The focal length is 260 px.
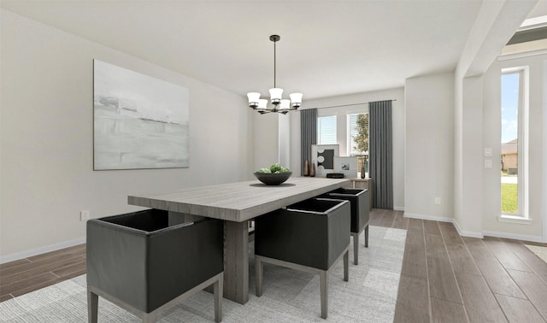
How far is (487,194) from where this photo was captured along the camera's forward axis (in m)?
3.51

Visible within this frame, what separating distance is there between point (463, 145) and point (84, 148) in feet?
15.9

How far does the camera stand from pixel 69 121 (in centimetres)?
298

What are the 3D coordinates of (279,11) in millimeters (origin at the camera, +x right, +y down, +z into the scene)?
(62, -1452, 2535)

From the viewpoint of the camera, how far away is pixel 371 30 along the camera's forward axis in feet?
9.46

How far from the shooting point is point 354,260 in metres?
2.51

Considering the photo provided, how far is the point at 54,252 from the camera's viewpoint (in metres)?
2.83

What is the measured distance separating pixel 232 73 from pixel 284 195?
3053 mm

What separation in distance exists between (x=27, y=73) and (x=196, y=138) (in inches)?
90.9

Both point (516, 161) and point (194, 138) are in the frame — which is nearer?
point (516, 161)

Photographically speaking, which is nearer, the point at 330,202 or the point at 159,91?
the point at 330,202

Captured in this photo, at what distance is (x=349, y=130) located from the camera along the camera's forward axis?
580 centimetres

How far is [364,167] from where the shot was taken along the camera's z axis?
5.60 metres

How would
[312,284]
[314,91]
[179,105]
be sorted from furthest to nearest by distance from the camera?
1. [314,91]
2. [179,105]
3. [312,284]

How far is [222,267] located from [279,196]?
1.89 feet

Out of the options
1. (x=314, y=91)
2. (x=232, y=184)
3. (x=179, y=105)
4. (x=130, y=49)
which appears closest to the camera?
(x=232, y=184)

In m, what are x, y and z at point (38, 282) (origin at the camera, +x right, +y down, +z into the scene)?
(-1.91, 0.98, 2.13)

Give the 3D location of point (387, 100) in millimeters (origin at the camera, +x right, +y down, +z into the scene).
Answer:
(2294, -1229, 5266)

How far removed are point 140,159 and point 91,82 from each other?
43.9 inches

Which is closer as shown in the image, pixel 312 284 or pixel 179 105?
pixel 312 284

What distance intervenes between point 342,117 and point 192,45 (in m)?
3.62

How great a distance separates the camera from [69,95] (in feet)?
9.82

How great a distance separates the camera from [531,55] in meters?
3.24
